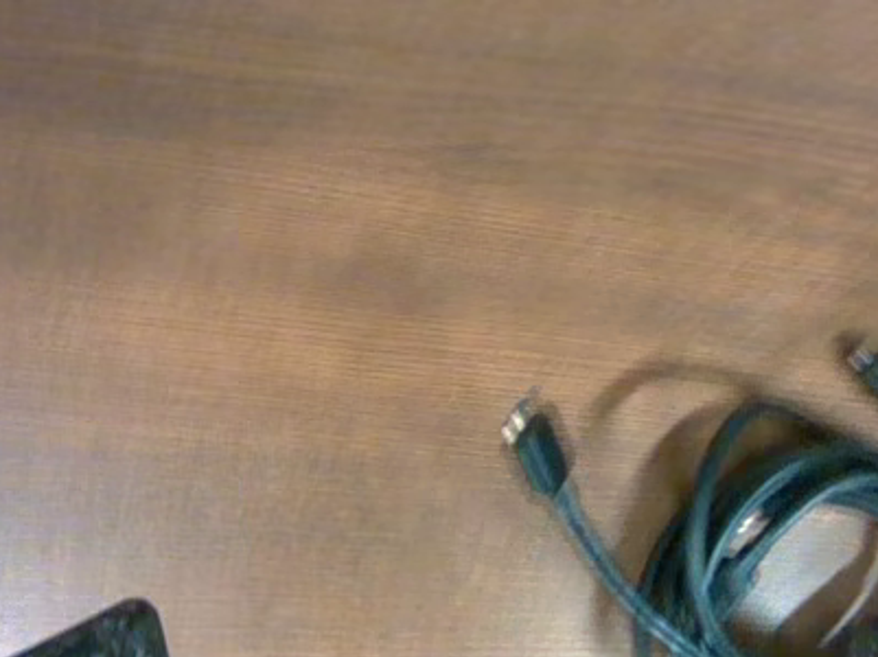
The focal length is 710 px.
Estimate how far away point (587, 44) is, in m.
0.261
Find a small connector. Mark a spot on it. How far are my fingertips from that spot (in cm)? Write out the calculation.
Where the fingertips would meet: at (513, 648), depth ~ 9.5 cm
Small connector: at (530, 436), depth ~ 24.9 cm
Forward = object depth - fingertip depth = 24.9 - 9.5 = 15.4 cm
Right of the fingertips ~ 0.4 cm
Down from the fingertips ~ -2.0 cm
Straight-line distance = sqrt(forward**2 + right**2 + down**2) = sqrt(15.4**2 + 0.4**2 + (-2.0)**2) = 15.5 cm
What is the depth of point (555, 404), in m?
0.253
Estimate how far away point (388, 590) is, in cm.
24.0
